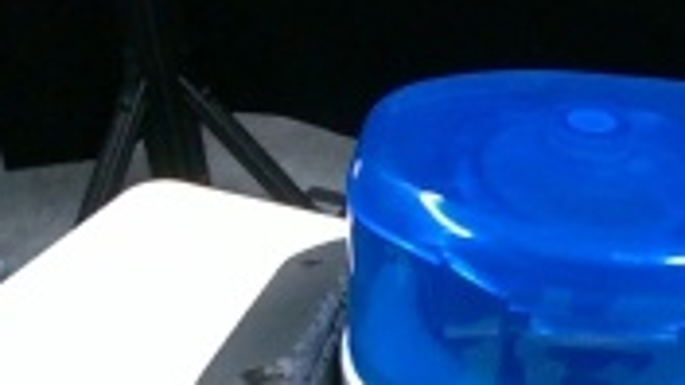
**So how far away from us is the point at x=161, y=383 in this picture?
A) 1.7 inches
B) 18.0 inches
C) 3.8 inches
D) 8.3 inches**
B)

**So how far away from us is the point at x=231, y=13 in this picture?
A) 89.3 inches
B) 57.9 inches**
B)

**So how far away from us is the point at x=165, y=359 in this picture?
A) 18.6 inches
B) 37.0 inches**
A)

**So how far away from us is the point at x=216, y=17 in this picture?
A) 35.9 inches
B) 58.7 inches
C) 96.0 inches
D) 156.9 inches**
B)

**So how far away from us is the point at x=180, y=301 in this picture?
A) 14.2 inches
B) 20.2 inches
C) 28.6 inches
D) 10.0 inches**
B)

**So how far away from us is the point at x=188, y=328 in this picture?
A) 12.4 inches
B) 19.4 inches**
B)

**What's the depth of the point at x=648, y=355 in this frame?
A) 1.4 inches
B) 2.6 inches
C) 5.0 inches
D) 9.4 inches**
B)

**How far is the point at x=231, y=13 located from the point at x=188, y=328?
A) 4.7 inches
B) 20.0 inches
C) 41.3 inches
D) 9.7 inches**
C)

